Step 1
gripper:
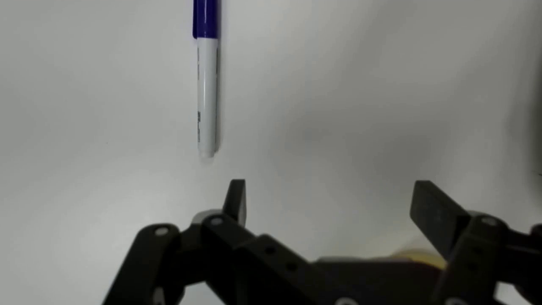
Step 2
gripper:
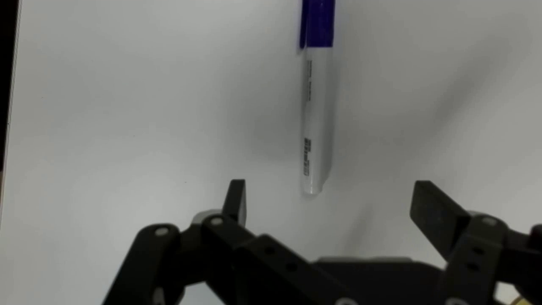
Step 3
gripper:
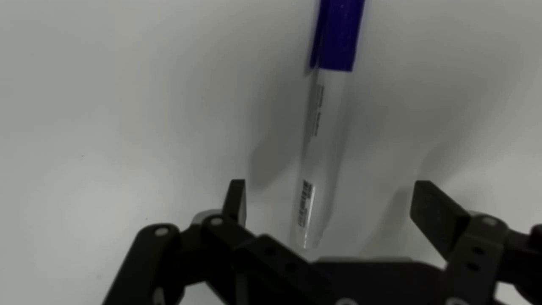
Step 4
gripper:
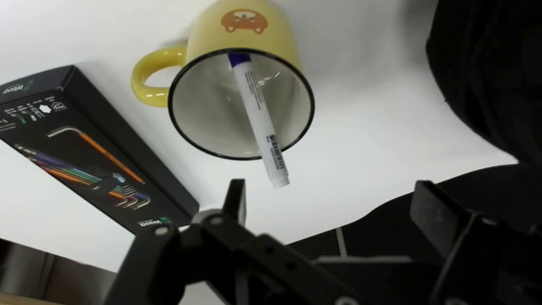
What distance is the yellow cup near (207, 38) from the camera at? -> Roughly 19.1 cm.
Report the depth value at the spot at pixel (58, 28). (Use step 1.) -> Roughly 25.0 cm.
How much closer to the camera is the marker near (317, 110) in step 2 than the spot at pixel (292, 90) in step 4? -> 4.1 cm.
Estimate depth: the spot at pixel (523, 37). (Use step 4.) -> Roughly 16.6 cm.
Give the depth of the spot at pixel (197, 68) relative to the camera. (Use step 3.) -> Roughly 15.2 cm.
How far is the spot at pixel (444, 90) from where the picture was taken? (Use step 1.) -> Roughly 24.5 cm.
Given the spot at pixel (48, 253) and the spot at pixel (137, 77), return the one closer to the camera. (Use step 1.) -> The spot at pixel (137, 77).
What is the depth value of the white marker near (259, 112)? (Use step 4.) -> Roughly 22.8 cm.
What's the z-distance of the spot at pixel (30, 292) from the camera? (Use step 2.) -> Roughly 26.3 cm.
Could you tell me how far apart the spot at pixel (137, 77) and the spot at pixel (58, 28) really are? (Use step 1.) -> Roughly 7.1 cm.
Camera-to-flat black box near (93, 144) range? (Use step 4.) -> Roughly 29.9 cm.
